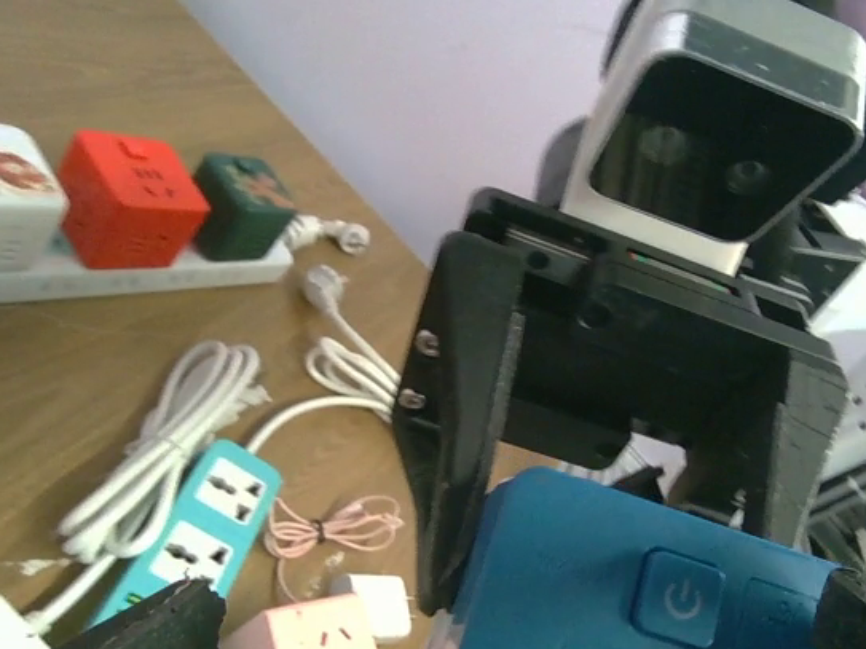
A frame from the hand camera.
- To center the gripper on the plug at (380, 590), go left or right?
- left
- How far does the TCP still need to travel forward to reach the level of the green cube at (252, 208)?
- 37.6 cm
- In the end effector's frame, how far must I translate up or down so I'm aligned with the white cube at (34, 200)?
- up by 2.3 cm
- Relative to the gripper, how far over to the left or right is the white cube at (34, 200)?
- left by 24.2 cm
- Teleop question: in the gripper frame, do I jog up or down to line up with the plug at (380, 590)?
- down
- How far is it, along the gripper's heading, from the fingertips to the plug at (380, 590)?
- 24.0 cm
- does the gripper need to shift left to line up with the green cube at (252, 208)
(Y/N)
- Y
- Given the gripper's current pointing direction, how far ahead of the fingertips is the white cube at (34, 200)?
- 25.4 cm
